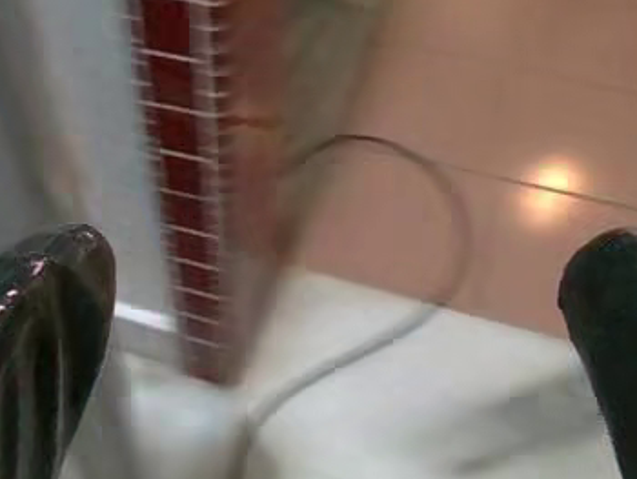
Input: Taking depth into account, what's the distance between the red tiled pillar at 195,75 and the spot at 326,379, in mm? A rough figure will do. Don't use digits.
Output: Five hundred six millimetres
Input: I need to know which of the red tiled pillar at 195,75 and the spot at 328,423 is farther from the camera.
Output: The spot at 328,423
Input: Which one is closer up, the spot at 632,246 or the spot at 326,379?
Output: The spot at 632,246
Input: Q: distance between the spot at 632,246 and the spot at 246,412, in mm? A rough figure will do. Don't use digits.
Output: Eight hundred forty millimetres
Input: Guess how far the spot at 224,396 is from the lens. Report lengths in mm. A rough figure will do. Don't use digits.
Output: Nine hundred six millimetres
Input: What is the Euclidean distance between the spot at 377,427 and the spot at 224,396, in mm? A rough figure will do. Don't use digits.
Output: One hundred ninety millimetres
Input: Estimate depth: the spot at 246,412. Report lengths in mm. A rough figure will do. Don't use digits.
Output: Eight hundred ninety-seven millimetres
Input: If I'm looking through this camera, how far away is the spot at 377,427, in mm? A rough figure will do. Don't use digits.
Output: Eight hundred ninety-eight millimetres
